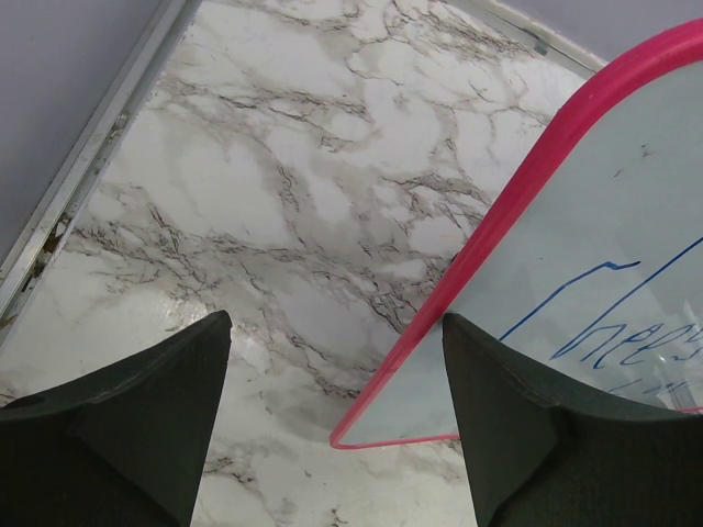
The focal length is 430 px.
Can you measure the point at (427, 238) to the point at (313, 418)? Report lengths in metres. ~0.177 m
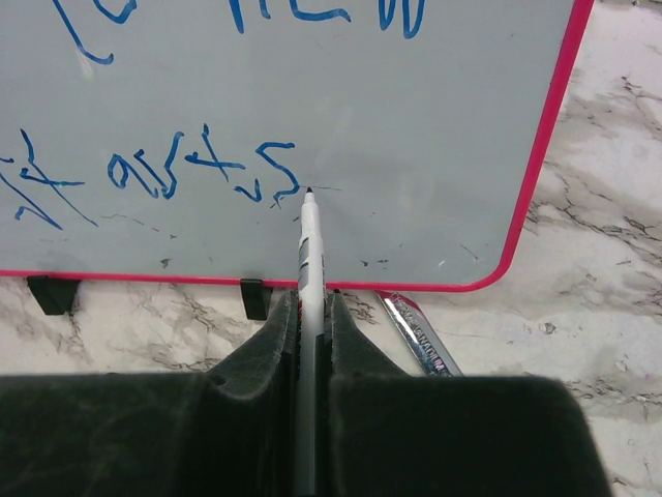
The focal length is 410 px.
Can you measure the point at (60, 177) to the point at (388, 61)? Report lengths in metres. ~0.175 m
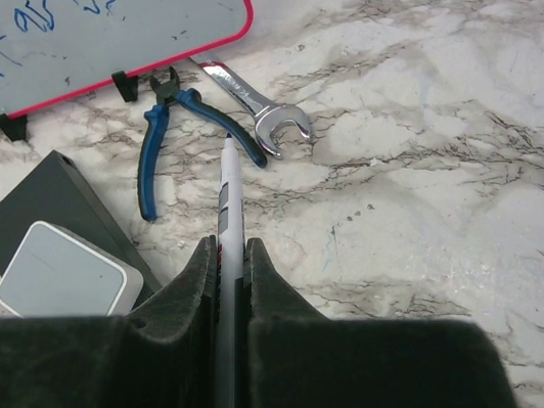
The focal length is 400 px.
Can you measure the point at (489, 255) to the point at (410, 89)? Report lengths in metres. ~0.146 m
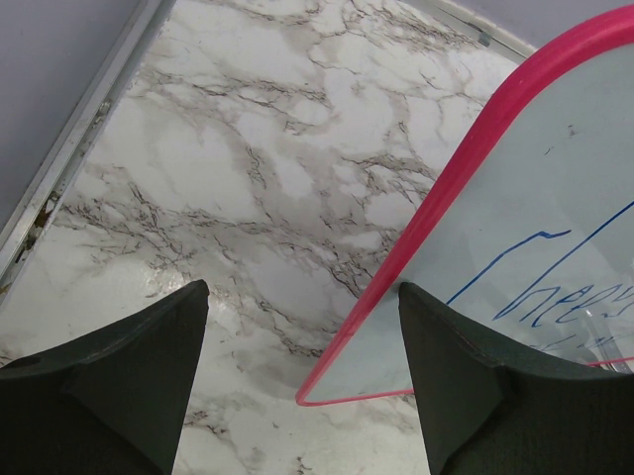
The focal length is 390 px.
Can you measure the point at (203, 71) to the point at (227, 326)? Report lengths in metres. ~0.232 m
